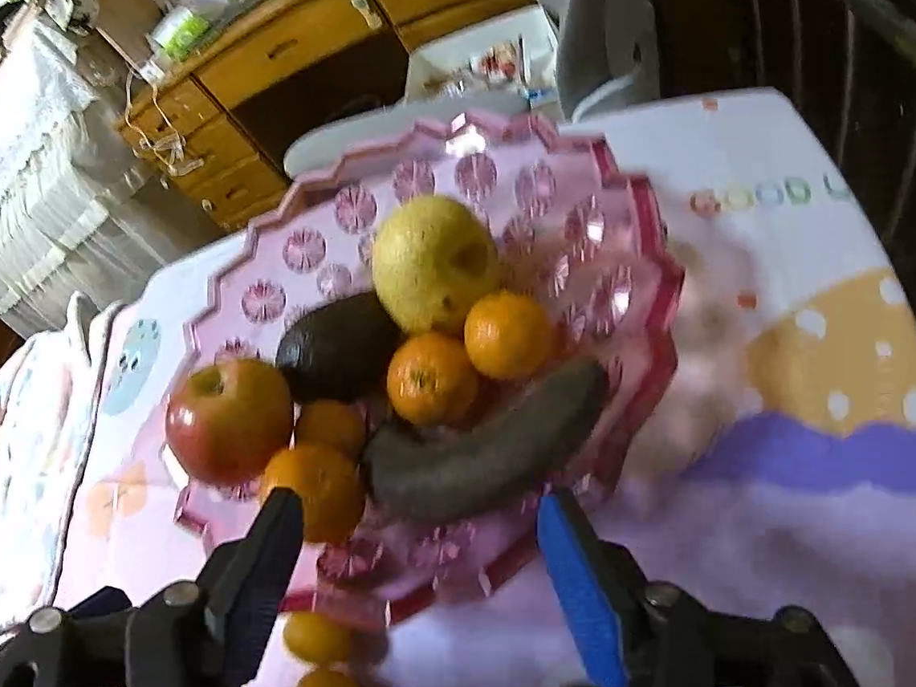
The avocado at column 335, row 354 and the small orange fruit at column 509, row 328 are 9.1 cm apart.
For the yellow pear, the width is 6.4 cm.
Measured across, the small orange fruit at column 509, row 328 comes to 4.0 cm.
